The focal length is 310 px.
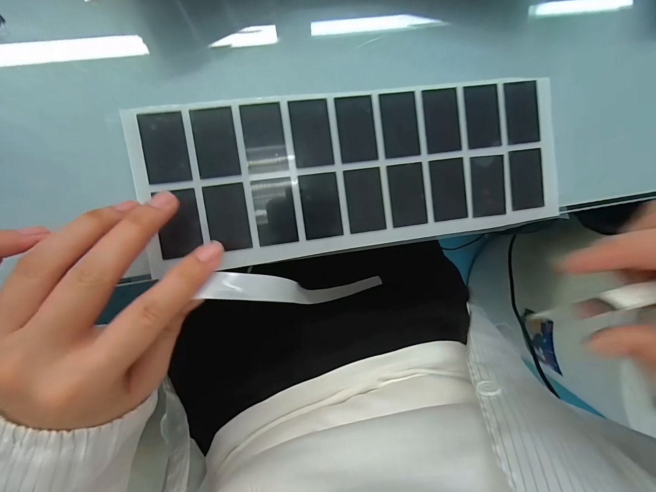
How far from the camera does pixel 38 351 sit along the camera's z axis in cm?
12.5

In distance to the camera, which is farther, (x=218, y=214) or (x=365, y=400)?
(x=365, y=400)

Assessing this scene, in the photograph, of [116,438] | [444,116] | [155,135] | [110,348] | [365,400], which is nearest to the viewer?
[110,348]

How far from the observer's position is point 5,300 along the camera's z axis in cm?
12.7

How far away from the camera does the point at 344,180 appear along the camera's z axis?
19.7 cm

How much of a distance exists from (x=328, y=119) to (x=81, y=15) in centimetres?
16.1

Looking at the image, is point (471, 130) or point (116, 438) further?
point (471, 130)

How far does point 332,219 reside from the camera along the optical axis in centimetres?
19.7

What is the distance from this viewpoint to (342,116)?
0.635 feet

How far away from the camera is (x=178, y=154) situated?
0.181m

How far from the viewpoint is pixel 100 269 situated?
0.133 metres

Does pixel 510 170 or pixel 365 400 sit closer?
pixel 510 170

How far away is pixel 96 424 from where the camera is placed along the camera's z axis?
142 mm

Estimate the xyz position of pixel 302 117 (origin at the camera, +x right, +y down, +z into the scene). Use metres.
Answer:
(-0.016, -0.079, 0.189)

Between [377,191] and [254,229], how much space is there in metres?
0.083

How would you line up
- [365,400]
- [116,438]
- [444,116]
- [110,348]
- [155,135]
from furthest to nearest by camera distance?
[365,400] > [444,116] > [155,135] > [116,438] > [110,348]

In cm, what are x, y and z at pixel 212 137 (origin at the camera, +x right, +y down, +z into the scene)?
(-6.9, -6.5, 18.4)

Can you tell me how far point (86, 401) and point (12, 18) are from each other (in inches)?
8.14

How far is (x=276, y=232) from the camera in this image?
0.192 m

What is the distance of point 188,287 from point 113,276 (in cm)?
3.1

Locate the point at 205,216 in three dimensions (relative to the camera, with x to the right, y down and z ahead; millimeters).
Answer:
(-74, -18, 187)

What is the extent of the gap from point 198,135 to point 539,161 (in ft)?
0.743

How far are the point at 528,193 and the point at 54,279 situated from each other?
0.900 ft
